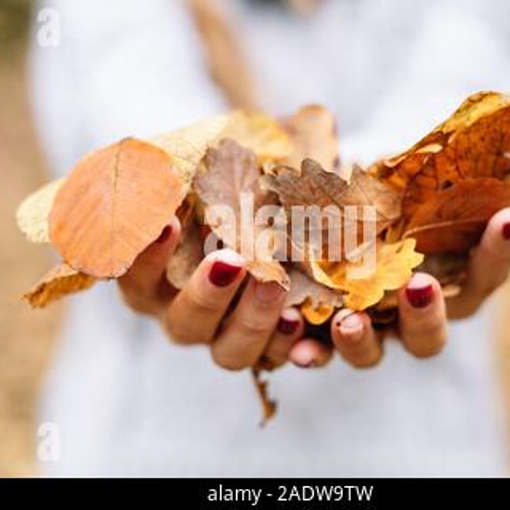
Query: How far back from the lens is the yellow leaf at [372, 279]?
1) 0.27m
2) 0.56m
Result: 2)
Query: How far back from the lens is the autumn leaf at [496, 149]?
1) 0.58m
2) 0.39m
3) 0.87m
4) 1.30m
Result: 1)
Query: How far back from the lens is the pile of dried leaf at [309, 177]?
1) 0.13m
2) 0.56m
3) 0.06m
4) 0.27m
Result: 2)
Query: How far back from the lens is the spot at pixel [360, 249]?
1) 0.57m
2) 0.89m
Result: 1)
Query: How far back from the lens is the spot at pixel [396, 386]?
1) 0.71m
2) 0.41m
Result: 1)
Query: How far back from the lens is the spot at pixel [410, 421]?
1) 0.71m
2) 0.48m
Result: 1)
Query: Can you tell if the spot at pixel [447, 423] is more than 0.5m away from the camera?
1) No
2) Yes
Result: 2)
